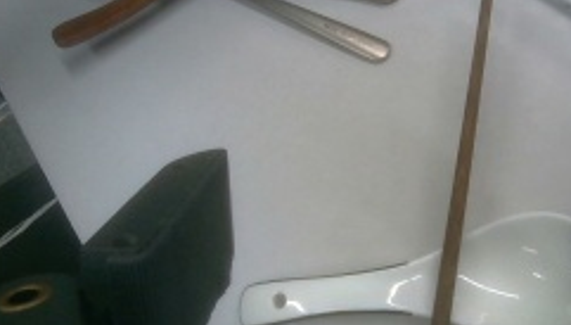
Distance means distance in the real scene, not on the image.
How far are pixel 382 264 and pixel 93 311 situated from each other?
0.15 meters

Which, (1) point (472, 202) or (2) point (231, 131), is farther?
(2) point (231, 131)

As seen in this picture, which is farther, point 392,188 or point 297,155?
point 297,155

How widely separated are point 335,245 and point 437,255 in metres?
0.04

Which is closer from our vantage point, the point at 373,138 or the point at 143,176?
the point at 373,138

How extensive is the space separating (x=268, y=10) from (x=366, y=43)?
0.208 feet

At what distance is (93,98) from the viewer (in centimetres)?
29.4

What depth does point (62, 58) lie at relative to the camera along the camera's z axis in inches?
12.44

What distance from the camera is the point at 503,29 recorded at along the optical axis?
0.23 metres

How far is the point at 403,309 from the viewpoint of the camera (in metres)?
0.18

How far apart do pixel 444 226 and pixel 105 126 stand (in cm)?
18.1

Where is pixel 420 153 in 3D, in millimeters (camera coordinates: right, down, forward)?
(59, -4, 218)

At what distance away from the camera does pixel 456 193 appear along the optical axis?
0.20 meters

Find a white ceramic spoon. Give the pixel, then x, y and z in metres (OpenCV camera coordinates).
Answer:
(520,283), at (0.082, 0.042, 0.171)

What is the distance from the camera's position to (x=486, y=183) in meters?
0.20

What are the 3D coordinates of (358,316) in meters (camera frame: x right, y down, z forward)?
(0.028, 0.059, 0.196)

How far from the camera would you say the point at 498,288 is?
0.17 metres

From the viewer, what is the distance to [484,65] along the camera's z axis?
227 millimetres
